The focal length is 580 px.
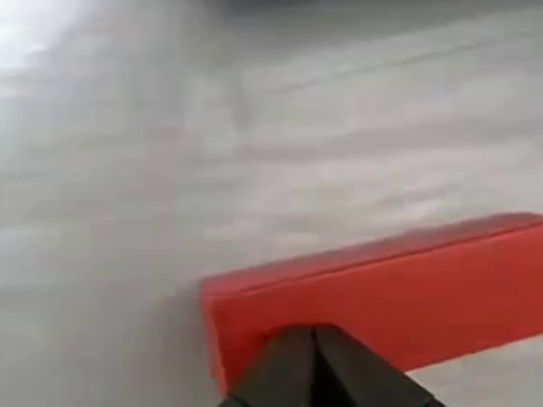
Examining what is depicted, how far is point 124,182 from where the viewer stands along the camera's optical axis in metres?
0.108

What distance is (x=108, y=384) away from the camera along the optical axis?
0.112 m

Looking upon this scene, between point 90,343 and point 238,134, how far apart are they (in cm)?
5.0

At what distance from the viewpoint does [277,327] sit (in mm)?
103

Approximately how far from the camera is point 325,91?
11.6 cm

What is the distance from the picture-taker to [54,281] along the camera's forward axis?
106mm

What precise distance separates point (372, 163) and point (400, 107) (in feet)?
0.041

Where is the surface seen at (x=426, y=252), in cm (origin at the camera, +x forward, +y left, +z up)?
(10.9, -2.9, -0.9)

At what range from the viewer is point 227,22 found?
109 millimetres

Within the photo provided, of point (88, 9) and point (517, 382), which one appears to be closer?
point (88, 9)

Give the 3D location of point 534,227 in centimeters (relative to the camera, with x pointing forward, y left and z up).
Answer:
(11.5, -5.1, -0.5)

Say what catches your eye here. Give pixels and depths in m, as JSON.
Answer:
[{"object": "red block", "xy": [393, 297], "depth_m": 0.108}]

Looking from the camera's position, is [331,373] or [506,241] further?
[506,241]

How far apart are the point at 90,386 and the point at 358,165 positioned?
0.070m

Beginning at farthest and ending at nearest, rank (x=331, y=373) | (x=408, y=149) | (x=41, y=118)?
1. (x=408, y=149)
2. (x=41, y=118)
3. (x=331, y=373)

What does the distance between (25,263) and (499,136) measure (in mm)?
100

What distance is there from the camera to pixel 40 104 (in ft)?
0.334

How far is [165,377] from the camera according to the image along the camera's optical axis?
0.115m
